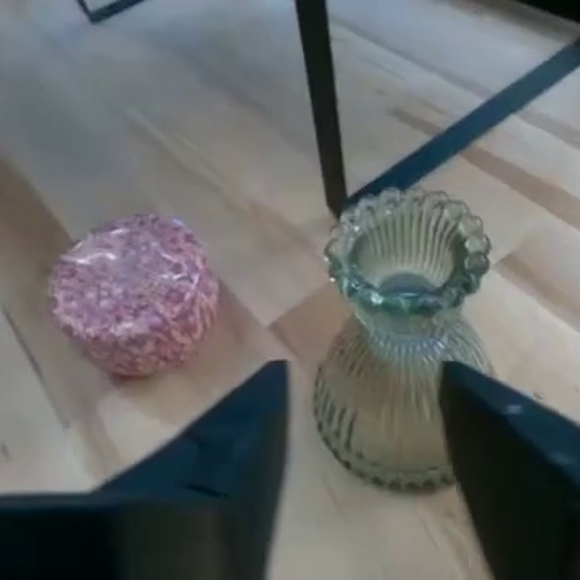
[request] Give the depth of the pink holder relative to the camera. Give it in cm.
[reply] The camera is 19.7 cm from the pink holder.
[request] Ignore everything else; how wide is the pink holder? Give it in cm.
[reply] My estimate is 5.7 cm.
